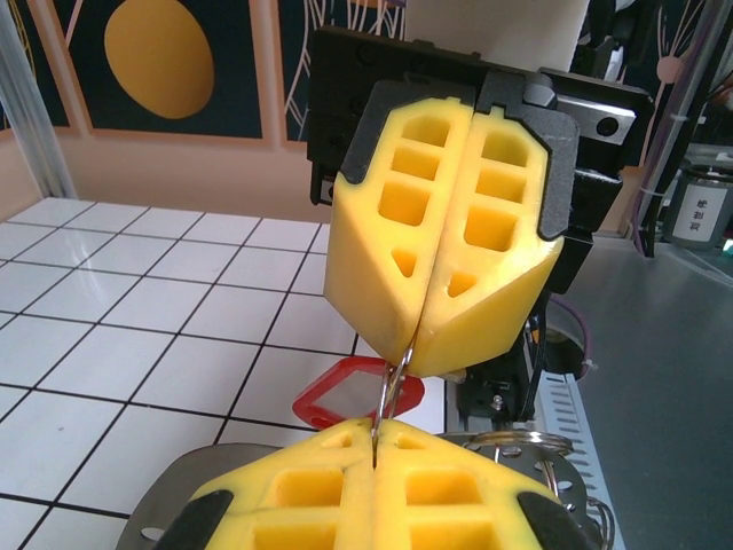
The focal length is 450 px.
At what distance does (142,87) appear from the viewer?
728 mm

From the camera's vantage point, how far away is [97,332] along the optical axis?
19.96 inches

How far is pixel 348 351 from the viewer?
494mm

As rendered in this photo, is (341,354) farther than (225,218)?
No

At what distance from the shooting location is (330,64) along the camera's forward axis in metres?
0.13

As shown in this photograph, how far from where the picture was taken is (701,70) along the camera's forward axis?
1.865 ft

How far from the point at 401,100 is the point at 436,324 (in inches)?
2.40

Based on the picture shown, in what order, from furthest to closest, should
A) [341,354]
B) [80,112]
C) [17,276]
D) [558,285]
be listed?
[80,112]
[17,276]
[341,354]
[558,285]

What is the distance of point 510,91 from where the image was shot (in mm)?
118

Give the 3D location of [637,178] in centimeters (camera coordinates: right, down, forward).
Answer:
(41.3, -15.0, 67.9)

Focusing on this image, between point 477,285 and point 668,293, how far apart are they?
2.091 feet

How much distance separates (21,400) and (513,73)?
50.5cm

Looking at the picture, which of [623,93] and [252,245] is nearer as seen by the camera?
[623,93]

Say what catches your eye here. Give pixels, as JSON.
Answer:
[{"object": "keyring", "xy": [391, 385]}, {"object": "red key", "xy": [345, 397]}]

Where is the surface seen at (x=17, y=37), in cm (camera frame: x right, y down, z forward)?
(-54.4, -37.7, 70.6)

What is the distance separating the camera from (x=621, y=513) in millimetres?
351

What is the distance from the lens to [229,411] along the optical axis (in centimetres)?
42.2

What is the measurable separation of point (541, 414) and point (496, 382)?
0.162 feet
